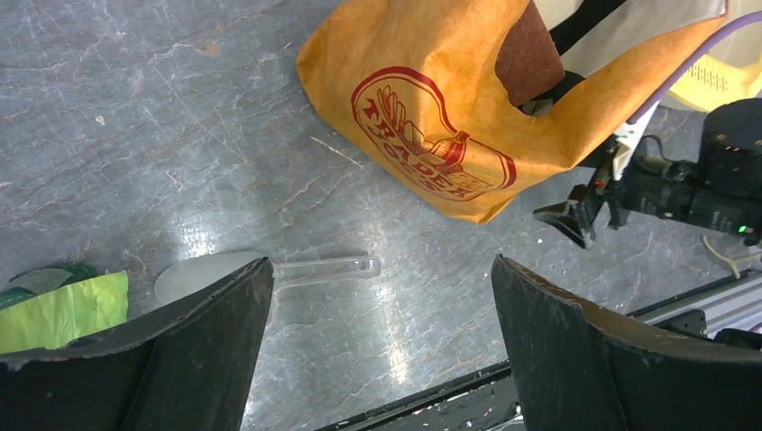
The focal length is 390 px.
In the camera's view, shifting the gripper which way, left or right, would widen the sideways gap to the translucent scoop at (194, 273)?
right

Would you be wrong to say the translucent scoop at (194, 273) is in neither the centre nor the left of the picture?
yes

